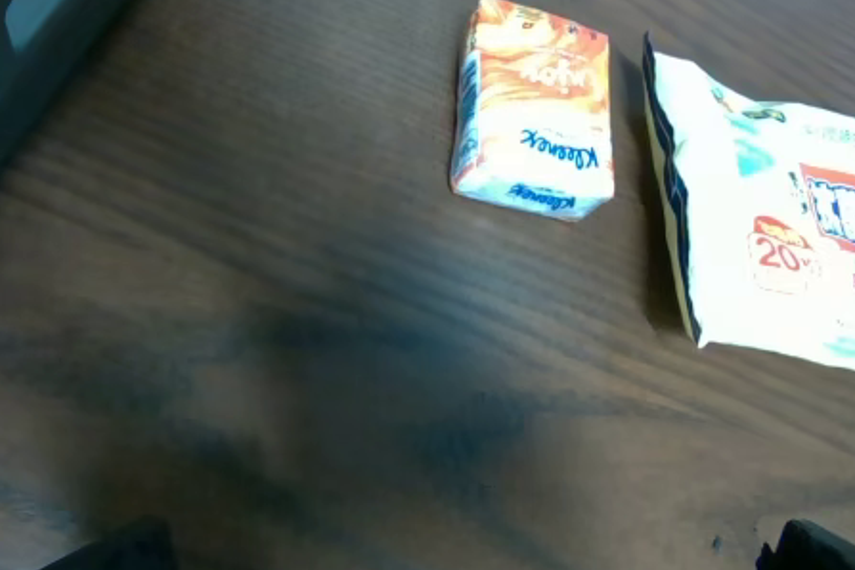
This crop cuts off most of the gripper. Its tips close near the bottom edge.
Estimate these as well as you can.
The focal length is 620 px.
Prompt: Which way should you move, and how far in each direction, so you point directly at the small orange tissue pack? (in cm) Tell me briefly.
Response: That's 2.3cm right and 5.0cm up.

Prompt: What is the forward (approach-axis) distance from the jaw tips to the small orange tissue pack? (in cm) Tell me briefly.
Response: About 15.1cm, forward only.

